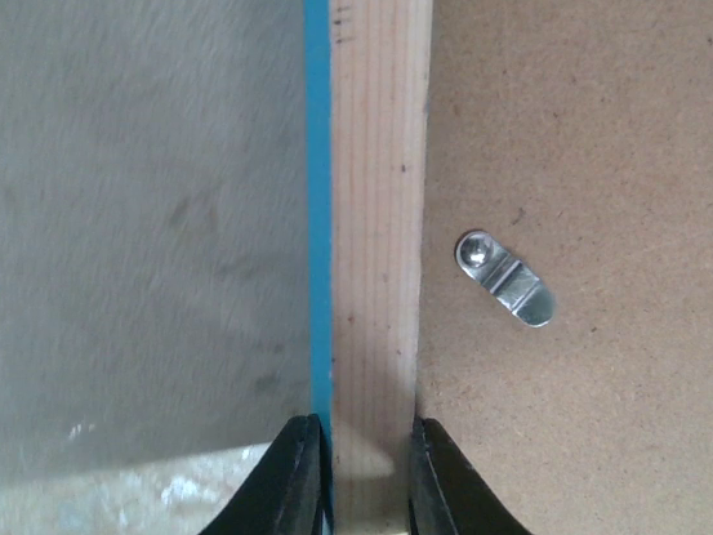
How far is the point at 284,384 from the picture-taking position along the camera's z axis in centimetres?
9.8

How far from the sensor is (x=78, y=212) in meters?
0.08

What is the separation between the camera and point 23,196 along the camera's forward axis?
0.08 metres

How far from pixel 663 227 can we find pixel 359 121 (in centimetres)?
7.1

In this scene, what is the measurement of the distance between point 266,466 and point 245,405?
0.098 feet

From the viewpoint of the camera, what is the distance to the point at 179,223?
0.09 m

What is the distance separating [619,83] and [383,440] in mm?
77

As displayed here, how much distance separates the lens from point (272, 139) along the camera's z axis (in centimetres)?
8.5

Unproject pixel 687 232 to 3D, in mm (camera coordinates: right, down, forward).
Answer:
(68, -7, 102)

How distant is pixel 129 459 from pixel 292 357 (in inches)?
1.42

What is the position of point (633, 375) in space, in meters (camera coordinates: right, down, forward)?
(0.060, 0.024, 0.108)

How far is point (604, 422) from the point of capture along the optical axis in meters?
0.11

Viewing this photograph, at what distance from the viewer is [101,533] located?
0.10 metres

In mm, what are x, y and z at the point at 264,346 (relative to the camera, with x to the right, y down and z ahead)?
(-17, 15, 95)

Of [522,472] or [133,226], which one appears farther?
[522,472]

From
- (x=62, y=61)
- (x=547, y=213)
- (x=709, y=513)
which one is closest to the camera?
(x=62, y=61)

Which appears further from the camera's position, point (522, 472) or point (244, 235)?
point (522, 472)

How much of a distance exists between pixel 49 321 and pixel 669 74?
12.0 centimetres

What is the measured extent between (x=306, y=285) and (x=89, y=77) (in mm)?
48

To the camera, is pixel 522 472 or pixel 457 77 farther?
pixel 522 472

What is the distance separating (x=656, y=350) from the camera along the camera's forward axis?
0.11 meters

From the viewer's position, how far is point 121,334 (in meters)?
0.09

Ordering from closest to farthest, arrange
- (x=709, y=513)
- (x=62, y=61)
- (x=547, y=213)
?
(x=62, y=61), (x=547, y=213), (x=709, y=513)
